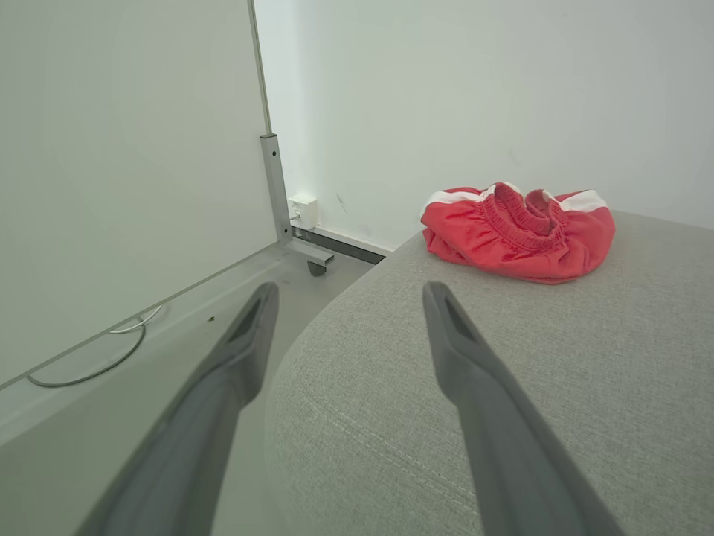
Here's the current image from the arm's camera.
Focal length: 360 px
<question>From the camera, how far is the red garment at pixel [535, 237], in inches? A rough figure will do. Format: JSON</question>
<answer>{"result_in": 14}</answer>
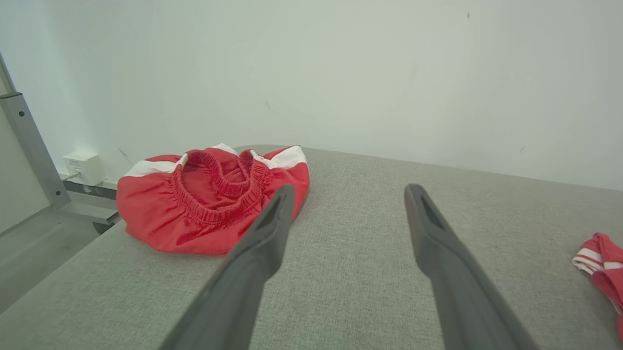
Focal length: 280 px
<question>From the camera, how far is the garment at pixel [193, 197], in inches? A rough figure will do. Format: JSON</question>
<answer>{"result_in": 10}</answer>
